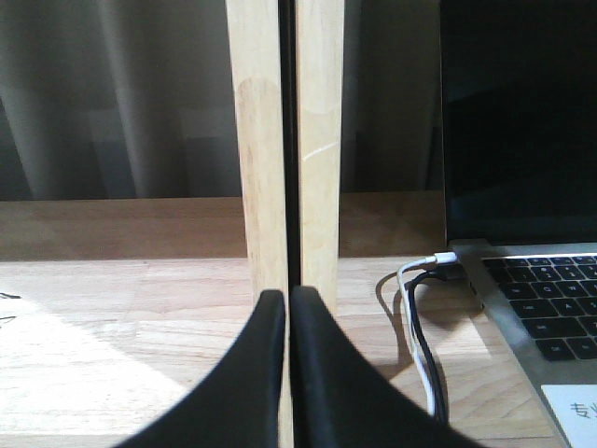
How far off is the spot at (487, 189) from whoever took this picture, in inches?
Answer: 16.1 in
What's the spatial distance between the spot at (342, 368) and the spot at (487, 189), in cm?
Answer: 37.1 cm
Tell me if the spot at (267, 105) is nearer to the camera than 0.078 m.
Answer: no
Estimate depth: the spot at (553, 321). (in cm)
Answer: 32.1 cm
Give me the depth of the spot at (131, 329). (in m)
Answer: 0.346 m
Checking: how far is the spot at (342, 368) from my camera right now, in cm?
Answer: 8.0 cm
